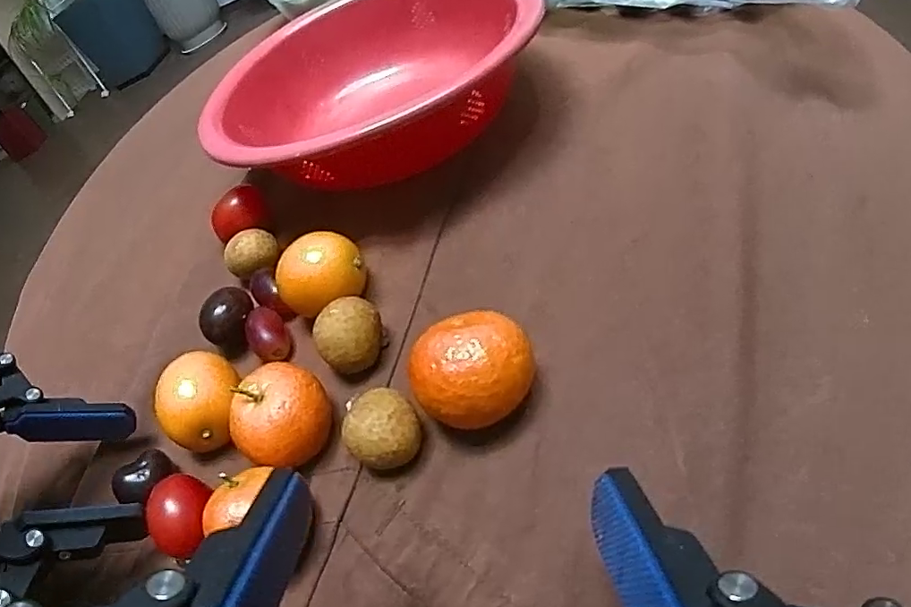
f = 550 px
### How wide does the hand have to open to take the orange seen at [472, 368]?
About 39 millimetres, judging by the image.

### Looking at this photo, what's the depth of the orange seen at [472, 368]?
The camera is 159 millimetres from the orange seen at [472, 368].

### Hey, which is nearer the camera, the red bowl or the red tomato seen at [178, 501]?
The red tomato sits closer.

### Next, the distance between the red bowl seen at [378, 86] and the red tomato seen at [178, 501].
Looks like 270 millimetres.

